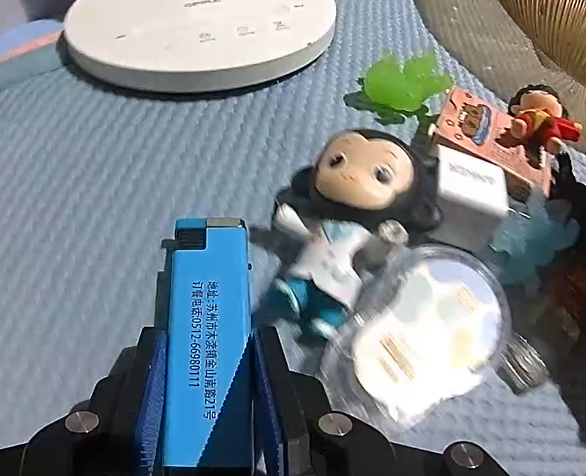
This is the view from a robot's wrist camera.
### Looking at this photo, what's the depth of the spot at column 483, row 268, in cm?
13.6 cm

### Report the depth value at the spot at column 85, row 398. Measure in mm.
110 mm

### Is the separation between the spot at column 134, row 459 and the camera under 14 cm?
Yes

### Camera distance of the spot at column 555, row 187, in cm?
15.7 cm

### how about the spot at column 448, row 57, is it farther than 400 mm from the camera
No

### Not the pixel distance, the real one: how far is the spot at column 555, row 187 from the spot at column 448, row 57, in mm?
116 mm

